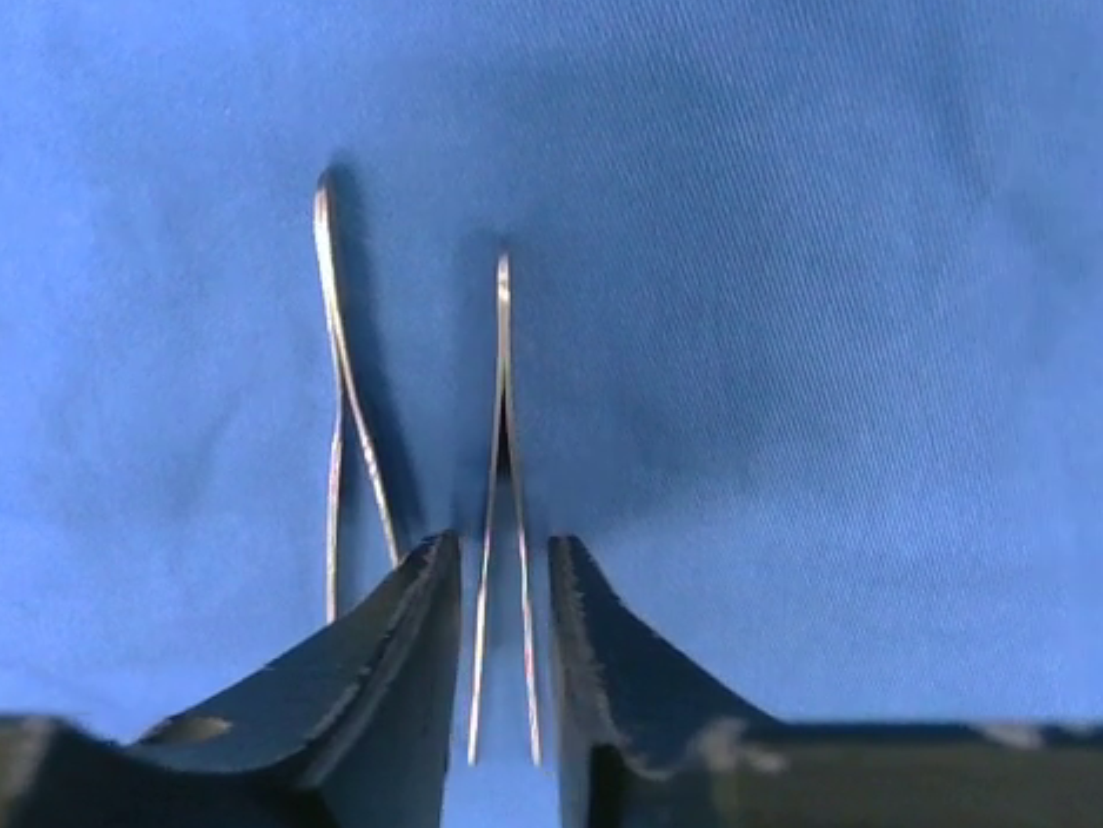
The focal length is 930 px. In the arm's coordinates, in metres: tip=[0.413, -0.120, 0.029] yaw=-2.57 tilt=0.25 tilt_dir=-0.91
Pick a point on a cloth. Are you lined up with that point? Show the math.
Cloth: pixel (880, 179)
Going straight down, the gripper lands at: (510, 522)
Error right in the image ≈ 0.049 m
Error up in the image ≈ 0.059 m
Image right, in the arm's axes = (cos(yaw), sin(yaw)) = (cos(-2.57), sin(-2.57)) = (-0.841, -0.541)
Image up, in the arm's axes = (-sin(yaw), cos(yaw)) = (0.541, -0.841)
Move = error right × image right + error up × image up = 0.049 × (-0.841, -0.541) + 0.059 × (0.541, -0.841) = (-0.009, -0.076) m
Target = tip + move = (0.413, -0.120) + (-0.009, -0.076) = (0.404, -0.196) m
Length of the move = √((-0.009)² + (-0.076)²) = 0.077 m
Lined up (within 0.02 m)? 0.077 ≥ 0.02, so no
